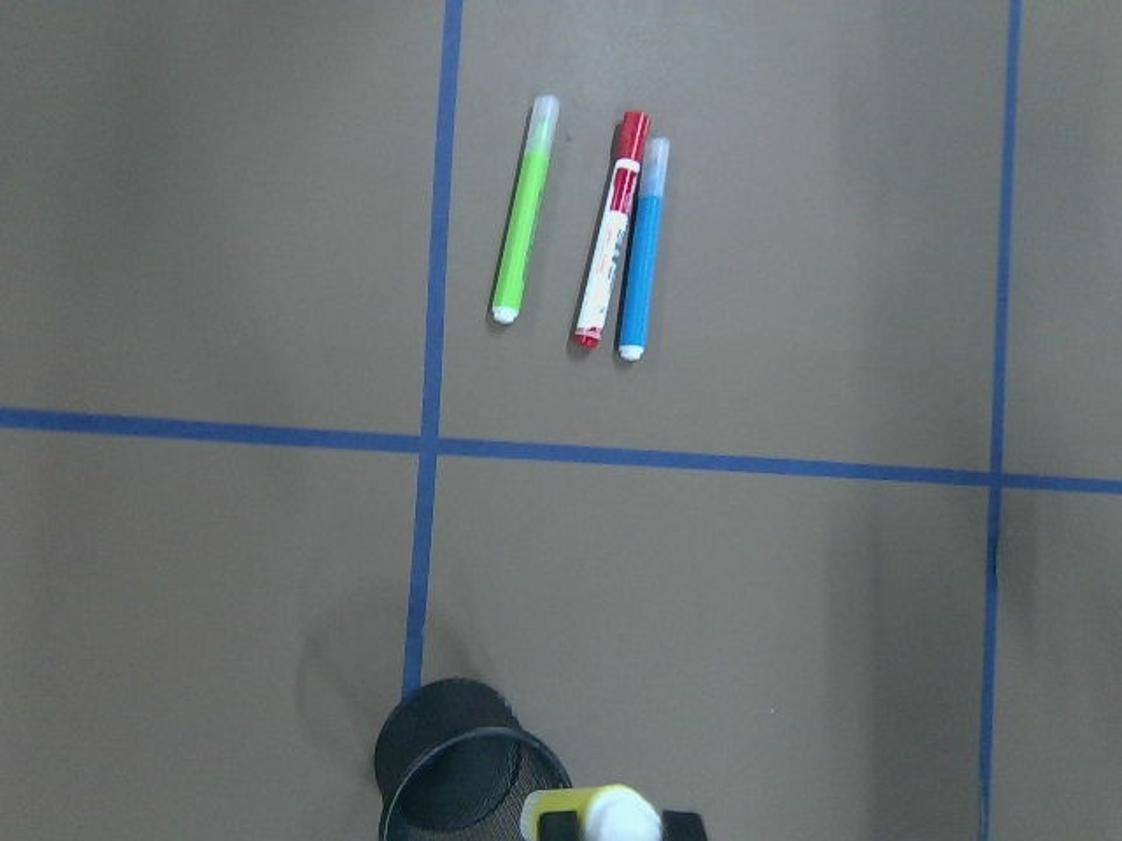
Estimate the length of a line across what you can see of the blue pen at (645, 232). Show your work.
Actual size: about 13.8 cm
Edge pixels: (630, 362), (657, 139)
Size in pixels = sqrt((657 - 630)^2 + (362 - 139)^2) = 225 px
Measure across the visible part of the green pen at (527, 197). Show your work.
Actual size: about 14.1 cm
Edge pixels: (502, 324), (548, 95)
Size in pixels = sqrt((548 - 502)^2 + (324 - 95)^2) = 234 px
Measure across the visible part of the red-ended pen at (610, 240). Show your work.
Actual size: about 14.6 cm
Edge pixels: (586, 345), (640, 113)
Size in pixels = sqrt((640 - 586)^2 + (345 - 113)^2) = 238 px
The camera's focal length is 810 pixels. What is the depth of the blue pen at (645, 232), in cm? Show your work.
Depth = focal length * actual size / size in pixels = 810 * 13.8 / 225 = 49.7 cm
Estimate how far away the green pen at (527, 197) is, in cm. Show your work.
Depth = focal length * actual size / size in pixels = 810 * 14.1 / 234 = 48.8 cm
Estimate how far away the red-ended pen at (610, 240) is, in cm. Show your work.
Depth = focal length * actual size / size in pixels = 810 * 14.6 / 238 = 49.7 cm
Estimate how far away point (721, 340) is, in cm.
51.4
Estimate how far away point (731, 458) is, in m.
0.512
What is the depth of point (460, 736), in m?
0.379
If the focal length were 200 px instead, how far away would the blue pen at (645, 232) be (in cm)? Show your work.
Depth = focal length * actual size / size in pixels = 200 * 13.8 / 225 = 12.3 cm
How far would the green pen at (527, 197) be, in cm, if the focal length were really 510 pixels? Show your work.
Depth = focal length * actual size / size in pixels = 510 * 14.1 / 234 = 30.7 cm
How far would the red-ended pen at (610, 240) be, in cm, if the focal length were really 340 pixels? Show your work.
Depth = focal length * actual size / size in pixels = 340 * 14.6 / 238 = 20.9 cm
